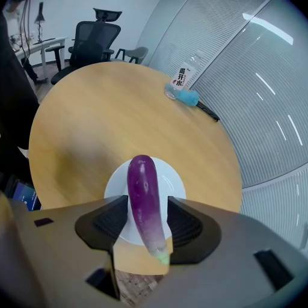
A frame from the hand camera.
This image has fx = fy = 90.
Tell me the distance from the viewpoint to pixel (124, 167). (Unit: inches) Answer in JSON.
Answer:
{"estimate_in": 6.0}
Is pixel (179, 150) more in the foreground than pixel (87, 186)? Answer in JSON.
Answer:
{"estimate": false}
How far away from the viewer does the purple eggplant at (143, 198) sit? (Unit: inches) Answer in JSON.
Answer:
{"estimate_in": 3.7}
